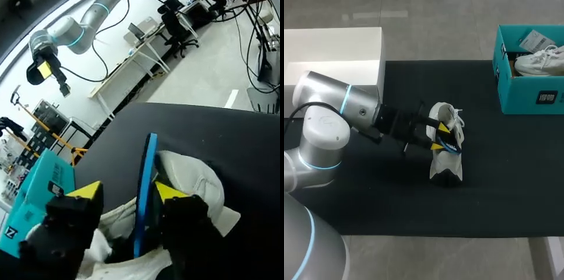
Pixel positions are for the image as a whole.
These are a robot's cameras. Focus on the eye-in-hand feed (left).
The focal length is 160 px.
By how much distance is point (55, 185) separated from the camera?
41.8 centimetres

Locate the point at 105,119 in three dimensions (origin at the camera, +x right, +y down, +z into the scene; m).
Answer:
(-0.712, -0.425, 3.135)

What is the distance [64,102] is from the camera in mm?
2676

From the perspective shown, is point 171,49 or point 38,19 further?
point 171,49

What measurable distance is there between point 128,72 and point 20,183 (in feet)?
10.710

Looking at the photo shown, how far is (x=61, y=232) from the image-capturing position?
0.202 feet

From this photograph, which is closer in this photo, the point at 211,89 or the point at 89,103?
the point at 211,89

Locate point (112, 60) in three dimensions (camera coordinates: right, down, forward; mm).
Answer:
(-535, -1625, 2848)

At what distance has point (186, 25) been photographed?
108.90 inches

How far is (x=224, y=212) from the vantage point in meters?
0.138

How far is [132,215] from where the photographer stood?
156mm

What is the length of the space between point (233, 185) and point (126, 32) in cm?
357.2

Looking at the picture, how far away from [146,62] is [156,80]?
22.48 inches

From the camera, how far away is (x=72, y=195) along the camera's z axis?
85 mm

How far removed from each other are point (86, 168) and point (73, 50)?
474 mm

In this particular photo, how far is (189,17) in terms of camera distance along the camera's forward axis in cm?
297.5

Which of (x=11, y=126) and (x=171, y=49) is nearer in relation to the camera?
(x=11, y=126)
